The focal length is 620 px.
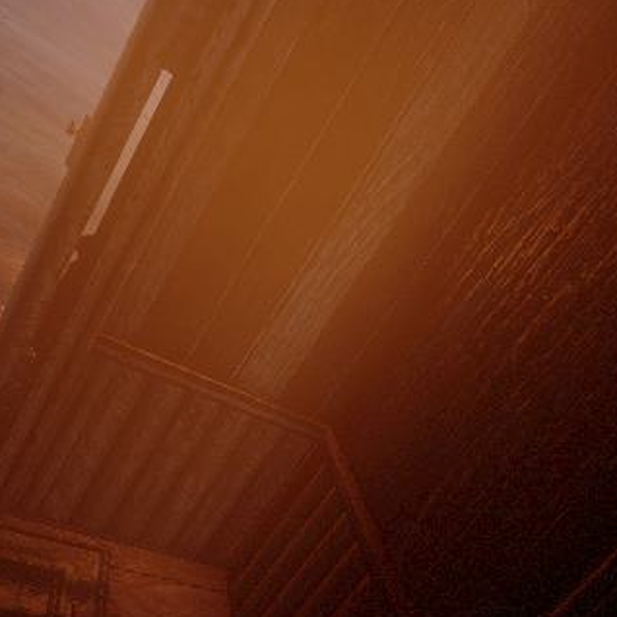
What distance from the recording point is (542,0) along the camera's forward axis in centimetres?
210

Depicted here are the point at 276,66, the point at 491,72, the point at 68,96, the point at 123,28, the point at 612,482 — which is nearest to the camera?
the point at 612,482

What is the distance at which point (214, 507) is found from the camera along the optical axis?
2600 mm

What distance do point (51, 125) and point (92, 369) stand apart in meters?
11.3

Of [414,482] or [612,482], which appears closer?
[612,482]

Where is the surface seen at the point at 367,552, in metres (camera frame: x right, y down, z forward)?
(0.20, 0.82, 1.99)

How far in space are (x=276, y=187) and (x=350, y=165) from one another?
0.26 metres

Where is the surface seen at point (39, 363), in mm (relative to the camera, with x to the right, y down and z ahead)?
(-901, 200, 2128)

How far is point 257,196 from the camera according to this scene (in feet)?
7.03

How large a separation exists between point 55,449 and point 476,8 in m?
2.08

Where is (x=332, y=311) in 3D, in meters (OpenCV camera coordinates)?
(0.10, 0.03, 2.38)

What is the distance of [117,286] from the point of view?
207cm

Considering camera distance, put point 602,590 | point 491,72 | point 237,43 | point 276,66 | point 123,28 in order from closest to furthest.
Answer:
point 602,590
point 237,43
point 276,66
point 491,72
point 123,28

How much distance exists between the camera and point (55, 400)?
7.16 feet

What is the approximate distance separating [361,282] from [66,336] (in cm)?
105

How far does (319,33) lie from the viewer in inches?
78.4

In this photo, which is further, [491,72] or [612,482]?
[491,72]

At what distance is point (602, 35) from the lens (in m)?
2.19

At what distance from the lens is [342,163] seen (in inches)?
85.2

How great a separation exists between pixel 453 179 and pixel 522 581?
4.56ft

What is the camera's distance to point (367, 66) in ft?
6.76

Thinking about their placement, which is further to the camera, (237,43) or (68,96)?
(68,96)

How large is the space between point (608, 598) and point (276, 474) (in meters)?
1.59
